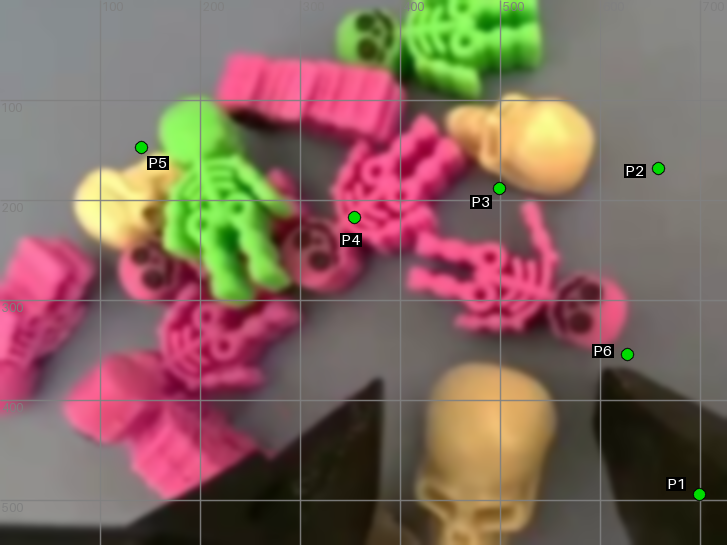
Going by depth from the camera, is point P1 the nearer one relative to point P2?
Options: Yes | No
Yes
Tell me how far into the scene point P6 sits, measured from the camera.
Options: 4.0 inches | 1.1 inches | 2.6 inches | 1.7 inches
4.0 inches
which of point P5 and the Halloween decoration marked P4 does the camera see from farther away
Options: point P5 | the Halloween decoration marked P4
point P5
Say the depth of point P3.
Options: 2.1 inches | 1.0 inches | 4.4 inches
4.4 inches
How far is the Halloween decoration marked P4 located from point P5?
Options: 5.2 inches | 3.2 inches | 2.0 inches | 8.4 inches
2.0 inches
